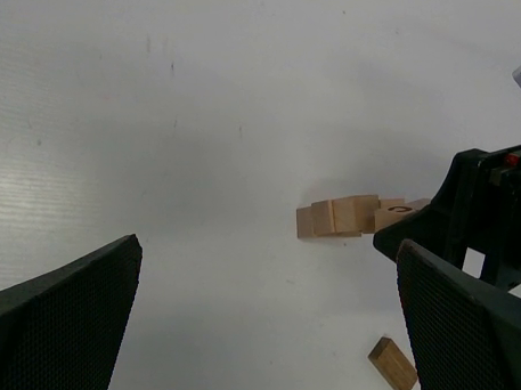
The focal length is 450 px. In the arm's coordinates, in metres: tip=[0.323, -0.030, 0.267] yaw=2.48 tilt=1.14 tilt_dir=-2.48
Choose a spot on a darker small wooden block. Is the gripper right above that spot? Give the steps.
Darker small wooden block: at (388, 358)
Where the gripper would land: (132, 264)
Gap right in the image ≈ 0.264 m
Gap up in the image ≈ -0.091 m
Image right, in the arm's axes = (cos(yaw), sin(yaw)) = (cos(2.48), sin(2.48)) = (-0.789, 0.614)
Image up, in the arm's axes = (-sin(yaw), cos(yaw)) = (-0.614, -0.789)
Move = gap right · image right + gap up · image up = 0.264 · (-0.789, 0.614) + (-0.091) · (-0.614, -0.789) = (-0.152, 0.234) m
New position = tip + move = (0.323, -0.030) + (-0.152, 0.234) = (0.171, 0.204) m
Distance to move = √((-0.152)² + 0.234²) = 0.279 m
Lined up (within 0.02 m)? 0.279 ≥ 0.02, so no
